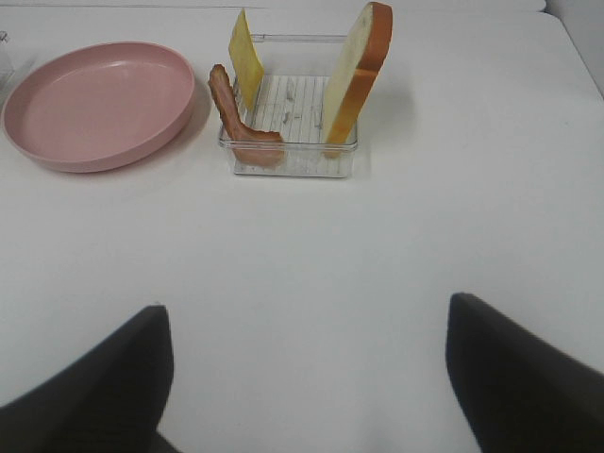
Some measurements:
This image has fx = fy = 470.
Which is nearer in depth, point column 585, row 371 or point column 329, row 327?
point column 585, row 371
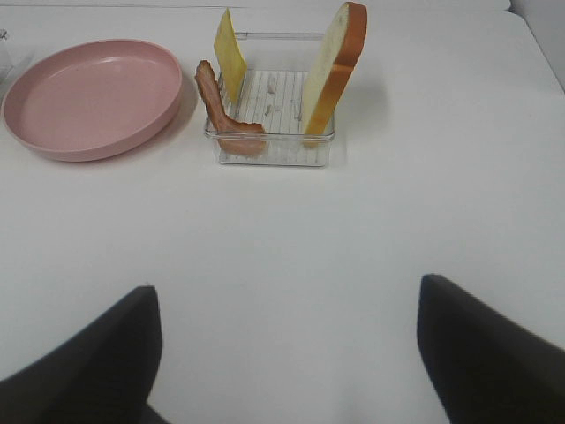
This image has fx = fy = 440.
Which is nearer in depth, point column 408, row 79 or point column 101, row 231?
point column 101, row 231
